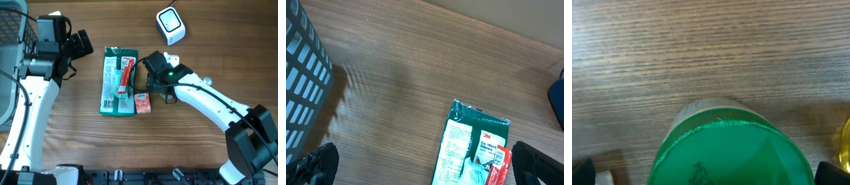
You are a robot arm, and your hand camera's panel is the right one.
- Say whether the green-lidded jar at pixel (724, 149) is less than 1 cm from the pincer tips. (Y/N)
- N
